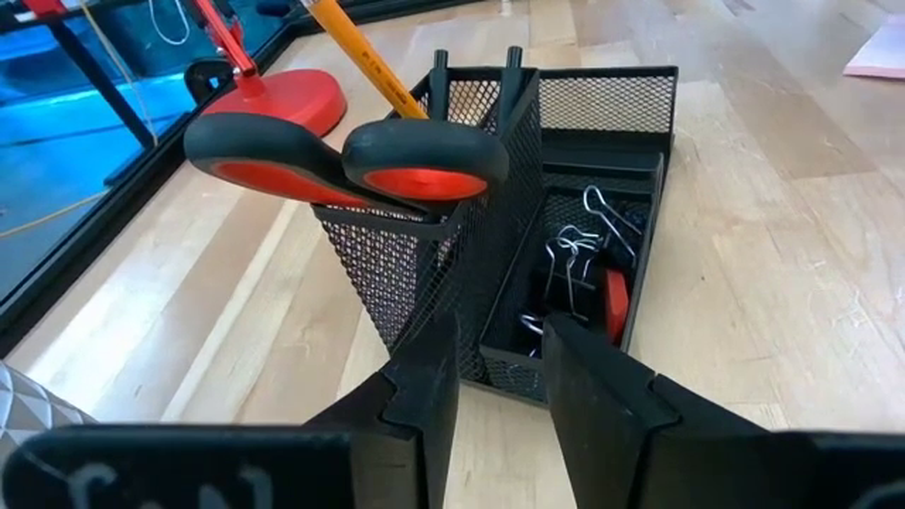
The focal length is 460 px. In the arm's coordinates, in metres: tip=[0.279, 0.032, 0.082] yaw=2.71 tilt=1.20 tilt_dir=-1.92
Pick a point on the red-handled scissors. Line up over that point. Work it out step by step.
Red-handled scissors: at (347, 157)
Going straight down, the gripper lands at: (531, 490)
Error right in the image ≈ -0.025 m
Error up in the image ≈ 0.018 m
Image right, in the arm's axes = (cos(yaw), sin(yaw)) = (cos(2.71), sin(2.71)) = (-0.908, 0.418)
Image up, in the arm's axes = (-sin(yaw), cos(yaw)) = (-0.418, -0.908)
Move = error right × image right + error up × image up = -0.025 × (-0.908, 0.418) + 0.018 × (-0.418, -0.908) = (0.015, -0.027) m
New position = tip + move = (0.279, 0.032) + (0.015, -0.027) = (0.294, 0.005) m
Distance to move = √(0.015² + (-0.027)²) = 0.031 m
Lined up to begin with (within 0.02 m)? 0.031 ≥ 0.02, so no
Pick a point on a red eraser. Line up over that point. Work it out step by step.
Red eraser: at (615, 304)
Going straight down, the gripper lands at: (531, 490)
Error right in the image ≈ 0.046 m
Error up in the image ≈ 0.066 m
Image right, in the arm's axes = (cos(yaw), sin(yaw)) = (cos(2.71), sin(2.71)) = (-0.908, 0.418)
Image up, in the arm's axes = (-sin(yaw), cos(yaw)) = (-0.418, -0.908)
Move = error right × image right + error up × image up = 0.046 × (-0.908, 0.418) + 0.066 × (-0.418, -0.908) = (-0.069, -0.041) m
New position = tip + move = (0.279, 0.032) + (-0.069, -0.041) = (0.210, -0.009) m
Distance to move = √((-0.069)² + (-0.041)²) = 0.080 m
Lined up to begin with (within 0.02 m)? 0.080 ≥ 0.02, so no
